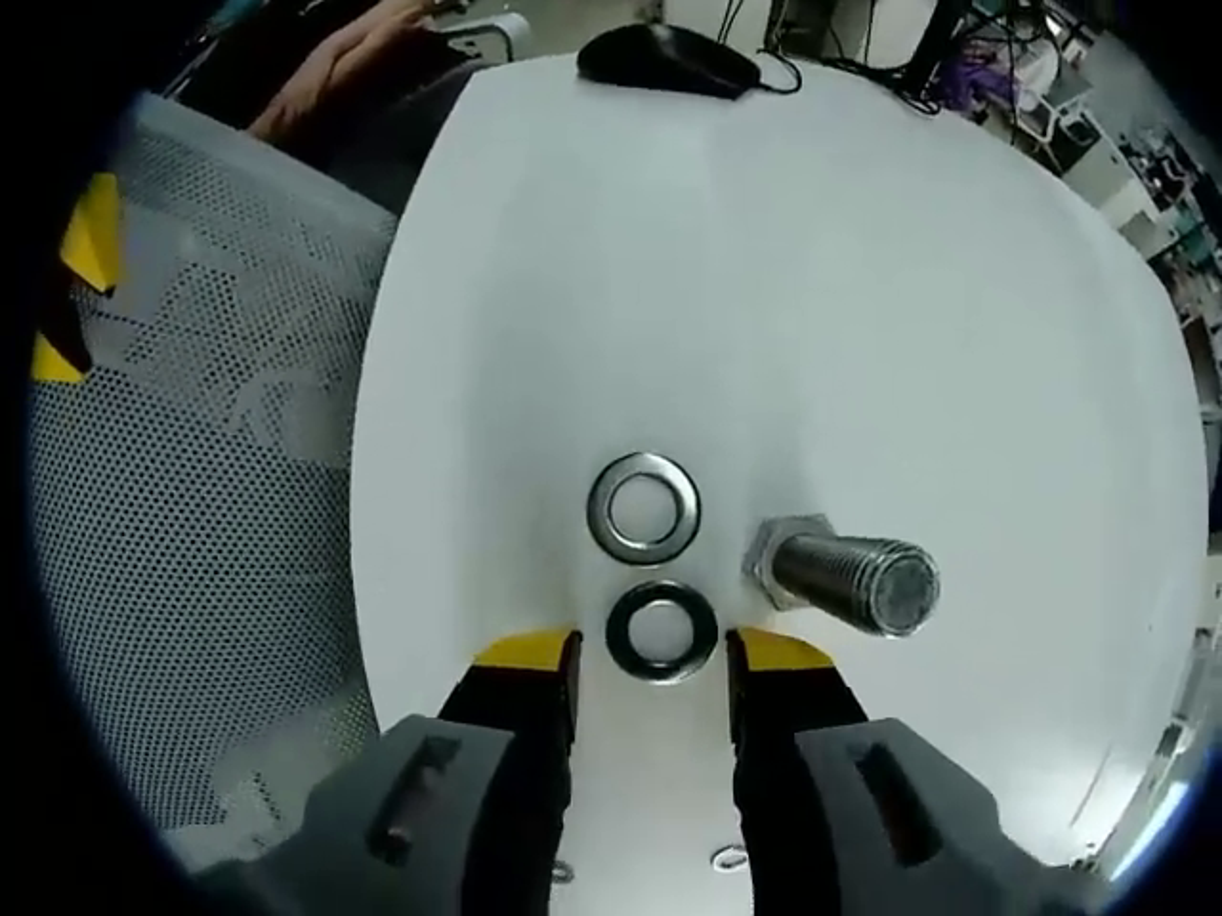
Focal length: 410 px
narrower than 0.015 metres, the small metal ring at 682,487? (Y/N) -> N
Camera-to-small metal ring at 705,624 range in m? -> 0.121
